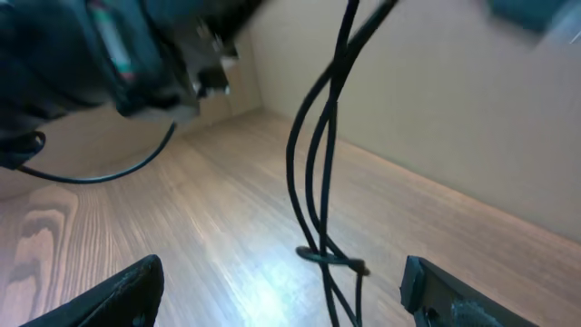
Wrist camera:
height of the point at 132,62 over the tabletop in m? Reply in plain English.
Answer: It's 0.309m up.
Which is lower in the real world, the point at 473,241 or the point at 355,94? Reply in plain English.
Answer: The point at 473,241 is lower.
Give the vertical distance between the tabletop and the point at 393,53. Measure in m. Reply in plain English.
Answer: It's 0.207m up.
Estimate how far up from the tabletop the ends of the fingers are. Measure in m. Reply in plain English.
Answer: I'd estimate 0.249m.
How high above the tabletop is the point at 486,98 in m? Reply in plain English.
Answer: Its height is 0.160m.
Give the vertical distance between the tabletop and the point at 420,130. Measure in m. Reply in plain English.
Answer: Its height is 0.084m.
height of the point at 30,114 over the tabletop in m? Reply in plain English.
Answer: Its height is 0.290m.
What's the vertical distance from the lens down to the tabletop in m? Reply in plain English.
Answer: It's 0.327m up.
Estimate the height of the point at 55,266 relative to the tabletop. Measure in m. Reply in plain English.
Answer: It's 0.000m up.
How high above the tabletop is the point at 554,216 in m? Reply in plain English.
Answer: It's 0.020m up.
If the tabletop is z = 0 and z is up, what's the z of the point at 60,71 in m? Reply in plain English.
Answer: It's 0.308m up.
